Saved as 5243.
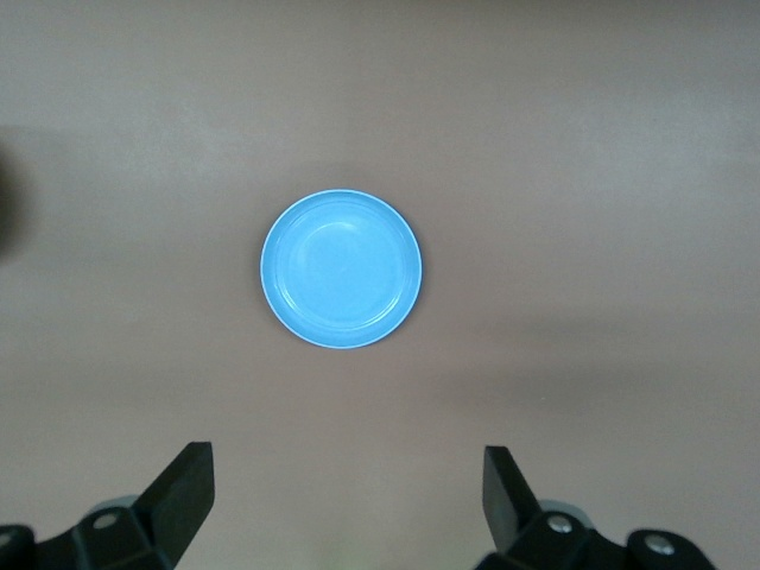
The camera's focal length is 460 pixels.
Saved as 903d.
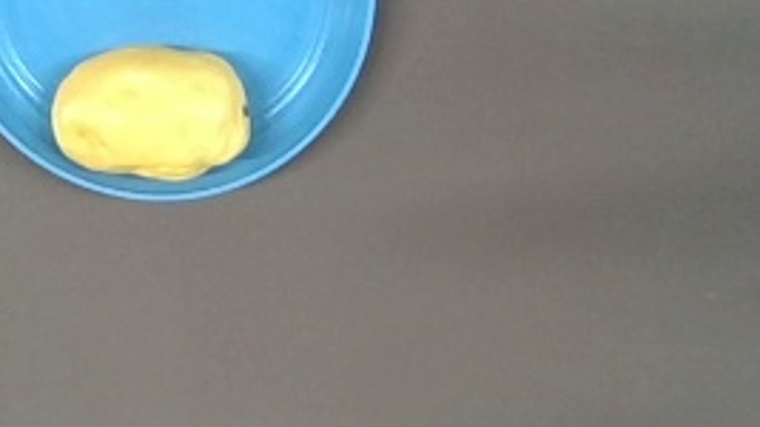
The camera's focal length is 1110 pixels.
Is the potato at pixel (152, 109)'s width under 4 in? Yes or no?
yes
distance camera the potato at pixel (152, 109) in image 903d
Maybe 19.1 in.
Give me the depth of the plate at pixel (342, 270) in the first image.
23.1 in, roughly.
